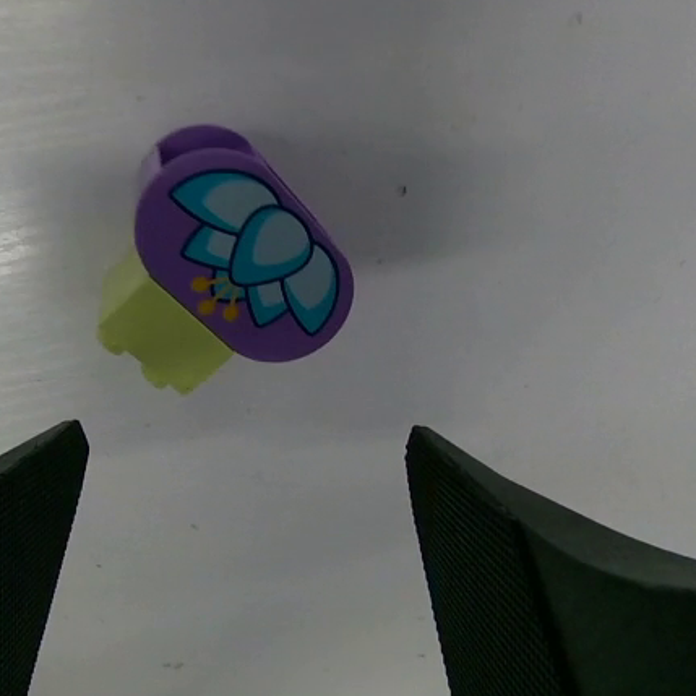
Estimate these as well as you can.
Q1. Along the gripper's pointing direction, how far is the fingertip plane from the purple lego at (244, 271)?
A1. around 3.5 centimeters

Q2. Along the gripper's pointing direction, how far is the fingertip plane from the lime brick at (158, 331)?
A2. around 2.8 centimeters

Q3. aim check on the lime brick at (158, 331), tolerance 0.9 centimeters
(Y/N)
A3. N

